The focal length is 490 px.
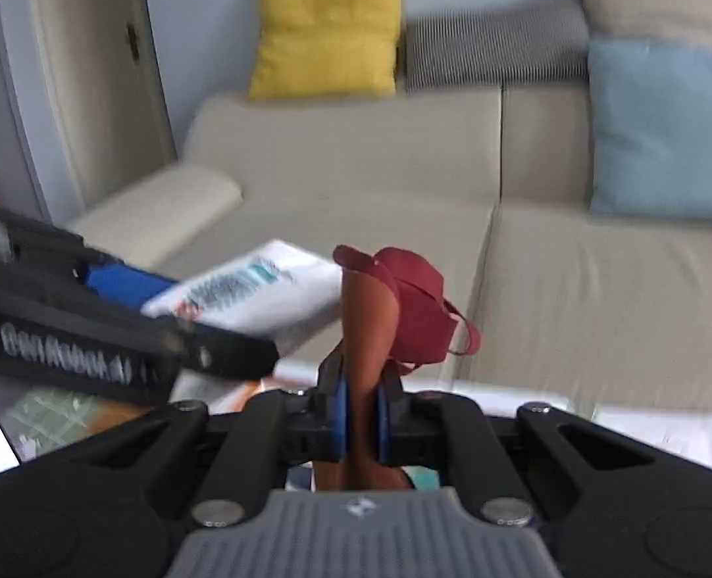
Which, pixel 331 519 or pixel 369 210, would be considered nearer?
pixel 331 519

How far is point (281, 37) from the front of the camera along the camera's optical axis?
4.074 ft

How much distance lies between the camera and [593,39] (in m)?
0.938

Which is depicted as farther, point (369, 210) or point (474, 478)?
point (369, 210)

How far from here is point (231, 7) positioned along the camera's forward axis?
1368 mm

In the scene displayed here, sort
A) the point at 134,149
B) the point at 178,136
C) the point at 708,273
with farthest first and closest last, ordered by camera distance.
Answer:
the point at 134,149 → the point at 178,136 → the point at 708,273

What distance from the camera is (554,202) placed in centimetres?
106.7

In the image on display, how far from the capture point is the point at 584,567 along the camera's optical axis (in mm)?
51

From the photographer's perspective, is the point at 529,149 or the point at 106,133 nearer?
the point at 529,149

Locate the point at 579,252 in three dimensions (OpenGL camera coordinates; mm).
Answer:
(411, 63, -842)

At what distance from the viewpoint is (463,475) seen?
2.91 inches

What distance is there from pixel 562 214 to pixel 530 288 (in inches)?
11.65

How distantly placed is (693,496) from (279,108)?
4.485 feet

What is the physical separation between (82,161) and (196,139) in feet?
4.750

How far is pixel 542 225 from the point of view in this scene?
956 millimetres

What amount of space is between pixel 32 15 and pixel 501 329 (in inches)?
103.99

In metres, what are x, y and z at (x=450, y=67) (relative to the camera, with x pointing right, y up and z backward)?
(0.232, 0.543, -1.113)

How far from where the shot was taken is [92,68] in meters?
2.338

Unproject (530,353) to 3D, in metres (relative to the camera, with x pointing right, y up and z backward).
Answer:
(0.244, -0.093, -0.663)

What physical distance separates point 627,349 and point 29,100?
2666 mm

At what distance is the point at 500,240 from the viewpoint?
36.71 inches

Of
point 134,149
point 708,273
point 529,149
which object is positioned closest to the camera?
point 708,273

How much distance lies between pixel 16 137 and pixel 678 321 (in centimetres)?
278.6
